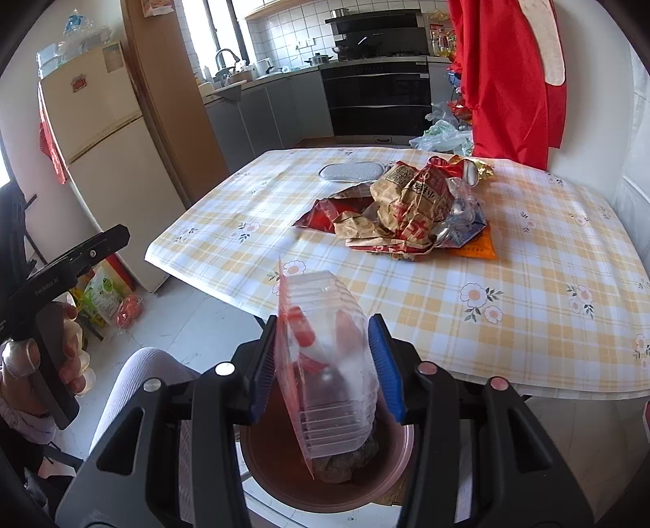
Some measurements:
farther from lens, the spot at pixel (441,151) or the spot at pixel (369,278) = The spot at pixel (441,151).
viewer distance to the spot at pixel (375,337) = 10.2 cm.
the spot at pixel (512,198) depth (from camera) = 40.8 cm.
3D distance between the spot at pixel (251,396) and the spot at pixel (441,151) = 135.5 cm.
